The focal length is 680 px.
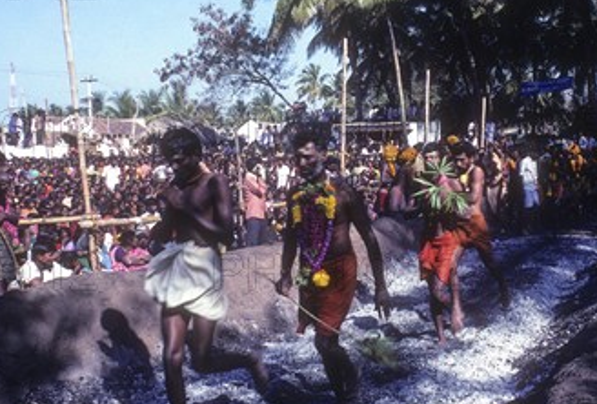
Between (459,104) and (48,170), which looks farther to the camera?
(459,104)

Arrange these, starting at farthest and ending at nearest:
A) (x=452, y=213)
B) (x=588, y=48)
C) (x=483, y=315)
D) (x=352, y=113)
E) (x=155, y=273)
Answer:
(x=352, y=113), (x=588, y=48), (x=483, y=315), (x=452, y=213), (x=155, y=273)

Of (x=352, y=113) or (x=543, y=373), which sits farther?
(x=352, y=113)

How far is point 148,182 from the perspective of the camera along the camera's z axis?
19.6 meters

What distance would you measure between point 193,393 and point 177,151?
225 cm

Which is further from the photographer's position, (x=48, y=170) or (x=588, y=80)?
(x=588, y=80)

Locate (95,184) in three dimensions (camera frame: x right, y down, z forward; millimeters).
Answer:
(-5737, -514, 20578)

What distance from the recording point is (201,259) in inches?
179

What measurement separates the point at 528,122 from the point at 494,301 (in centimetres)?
2539

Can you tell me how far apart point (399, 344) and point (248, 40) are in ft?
92.2

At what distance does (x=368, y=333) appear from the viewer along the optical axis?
7.39m

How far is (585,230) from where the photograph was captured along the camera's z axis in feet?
48.4

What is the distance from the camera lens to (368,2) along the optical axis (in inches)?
963

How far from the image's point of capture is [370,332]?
749 centimetres

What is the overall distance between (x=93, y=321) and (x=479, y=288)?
5.32 m

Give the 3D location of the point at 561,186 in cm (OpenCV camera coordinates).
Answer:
(614, -35, 1532)

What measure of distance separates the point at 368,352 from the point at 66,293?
8.99 ft

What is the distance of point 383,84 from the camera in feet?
109

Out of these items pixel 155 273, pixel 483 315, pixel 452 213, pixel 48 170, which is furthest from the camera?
pixel 48 170

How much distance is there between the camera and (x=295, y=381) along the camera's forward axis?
5.97 m

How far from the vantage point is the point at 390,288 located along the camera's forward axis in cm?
954

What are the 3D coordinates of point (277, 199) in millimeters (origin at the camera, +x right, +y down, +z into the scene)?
(-450, -68, 15950)

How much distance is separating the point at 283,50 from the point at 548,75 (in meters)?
13.4
